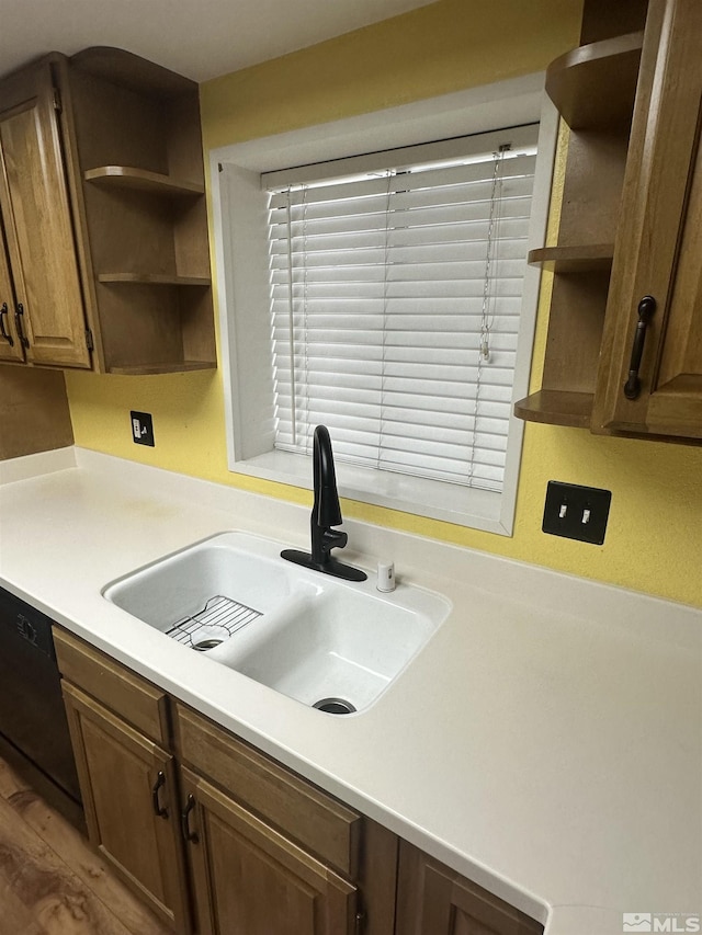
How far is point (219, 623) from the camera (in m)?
1.42
